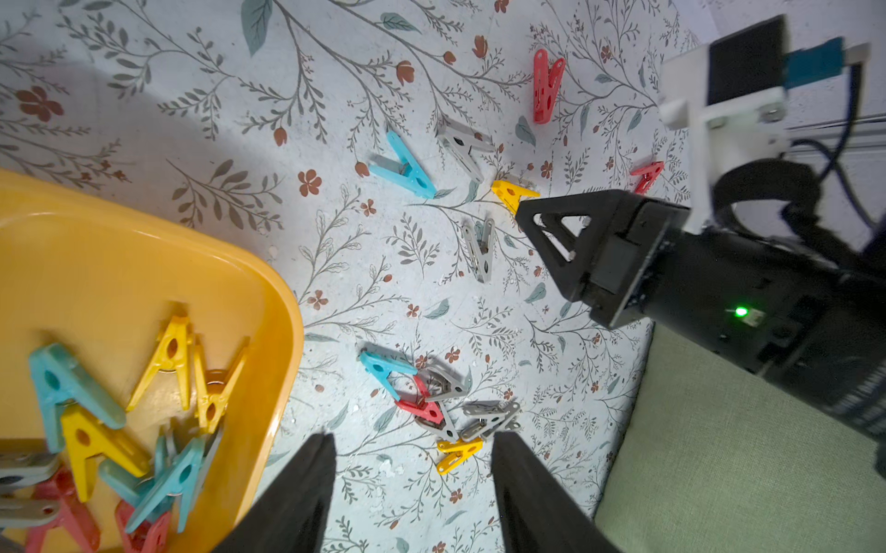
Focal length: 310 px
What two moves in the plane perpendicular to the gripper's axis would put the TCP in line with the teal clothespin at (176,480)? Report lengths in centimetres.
left 14.8 centimetres, down 10.2 centimetres
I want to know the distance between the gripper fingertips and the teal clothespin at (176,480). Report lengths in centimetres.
~18.7 centimetres
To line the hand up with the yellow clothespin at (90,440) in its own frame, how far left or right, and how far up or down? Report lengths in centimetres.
left 18.6 centimetres, down 6.9 centimetres
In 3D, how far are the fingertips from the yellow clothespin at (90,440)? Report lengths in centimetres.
~20.6 centimetres
